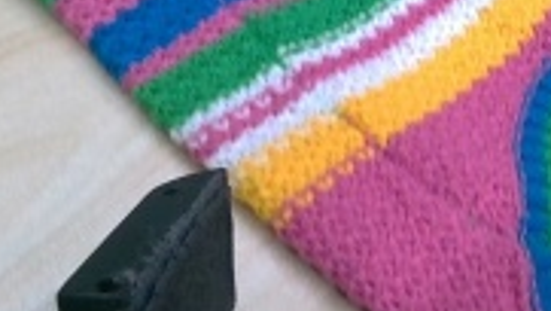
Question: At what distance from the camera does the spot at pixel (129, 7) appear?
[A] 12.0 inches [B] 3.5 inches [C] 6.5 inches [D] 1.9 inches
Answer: C

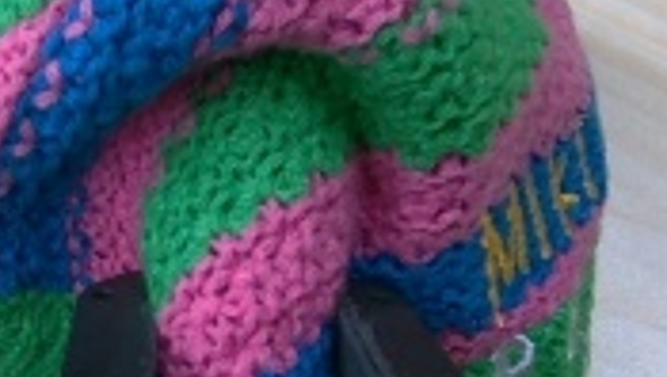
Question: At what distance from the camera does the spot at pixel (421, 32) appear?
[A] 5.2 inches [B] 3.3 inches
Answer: B

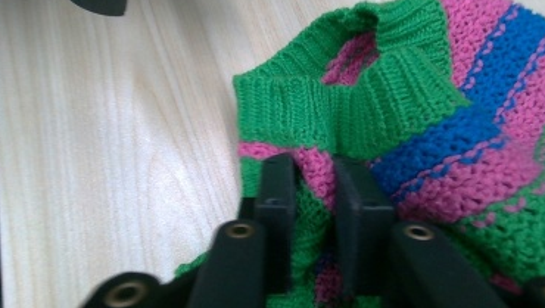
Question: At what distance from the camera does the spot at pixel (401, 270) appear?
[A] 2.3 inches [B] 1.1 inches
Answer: A

